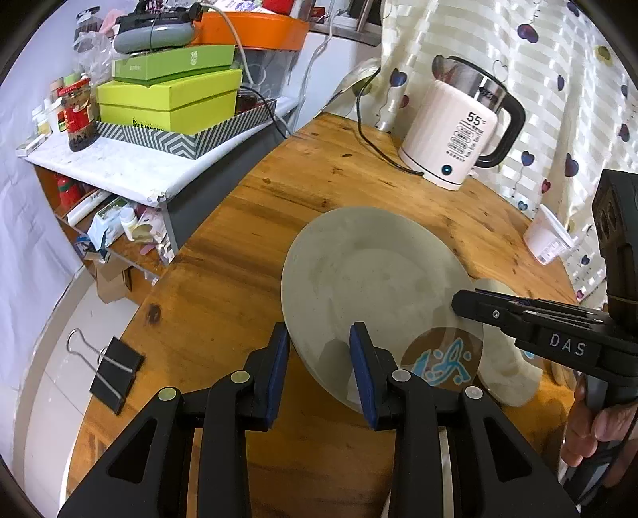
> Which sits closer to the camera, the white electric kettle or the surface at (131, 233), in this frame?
The white electric kettle.
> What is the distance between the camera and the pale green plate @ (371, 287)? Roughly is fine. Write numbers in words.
Fifteen centimetres.
